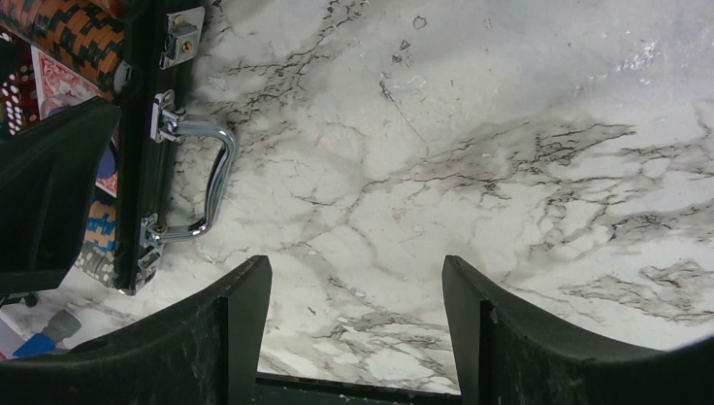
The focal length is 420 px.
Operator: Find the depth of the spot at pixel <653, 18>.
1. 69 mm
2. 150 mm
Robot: 2
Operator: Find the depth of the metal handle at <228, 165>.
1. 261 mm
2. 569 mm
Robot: 1
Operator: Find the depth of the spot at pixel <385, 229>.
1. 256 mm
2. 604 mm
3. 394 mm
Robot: 1
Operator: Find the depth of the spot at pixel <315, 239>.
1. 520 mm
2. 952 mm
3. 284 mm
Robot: 3
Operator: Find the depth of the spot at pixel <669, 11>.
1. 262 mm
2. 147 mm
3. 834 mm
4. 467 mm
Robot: 2
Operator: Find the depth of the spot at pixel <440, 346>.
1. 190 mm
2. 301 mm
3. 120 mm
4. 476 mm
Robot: 2
